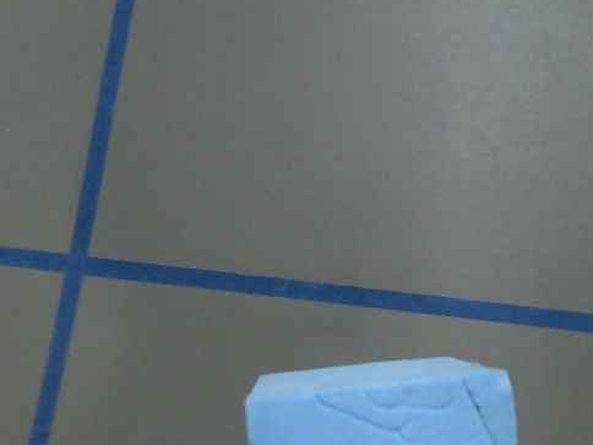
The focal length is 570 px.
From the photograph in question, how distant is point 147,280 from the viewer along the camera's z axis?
292 mm

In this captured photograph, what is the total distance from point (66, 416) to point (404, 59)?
0.831 ft

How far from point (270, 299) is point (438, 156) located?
0.116 m

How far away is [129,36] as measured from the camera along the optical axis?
1.045 ft

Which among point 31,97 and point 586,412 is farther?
point 31,97

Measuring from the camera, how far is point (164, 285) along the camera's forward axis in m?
0.292

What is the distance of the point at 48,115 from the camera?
314 millimetres

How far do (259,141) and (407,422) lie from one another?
195 millimetres

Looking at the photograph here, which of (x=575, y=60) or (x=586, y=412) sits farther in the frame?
(x=575, y=60)

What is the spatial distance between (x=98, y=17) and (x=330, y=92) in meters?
0.135

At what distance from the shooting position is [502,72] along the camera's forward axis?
304 millimetres

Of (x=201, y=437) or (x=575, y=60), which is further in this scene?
(x=575, y=60)

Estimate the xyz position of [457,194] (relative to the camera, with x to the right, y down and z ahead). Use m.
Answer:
(0.085, -0.015, 0.293)

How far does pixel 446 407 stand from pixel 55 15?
0.299 metres

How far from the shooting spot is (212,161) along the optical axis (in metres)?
0.303

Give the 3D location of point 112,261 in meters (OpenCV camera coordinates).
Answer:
(-0.094, 0.020, 0.295)

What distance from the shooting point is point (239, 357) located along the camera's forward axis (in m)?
0.283

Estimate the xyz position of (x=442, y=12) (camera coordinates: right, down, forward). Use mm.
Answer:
(81, -116, 313)

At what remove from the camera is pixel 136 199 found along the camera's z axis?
0.302m

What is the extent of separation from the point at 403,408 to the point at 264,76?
217mm

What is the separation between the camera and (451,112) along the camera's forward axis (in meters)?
0.301
